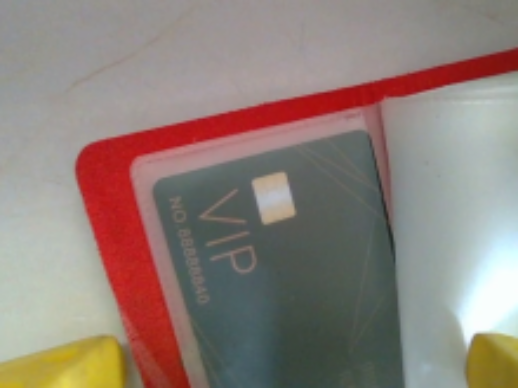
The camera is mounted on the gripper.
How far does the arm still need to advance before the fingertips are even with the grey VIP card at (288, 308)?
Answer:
1.2 centimetres
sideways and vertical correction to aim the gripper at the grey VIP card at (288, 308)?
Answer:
Left by 0.2 centimetres, up by 0.4 centimetres
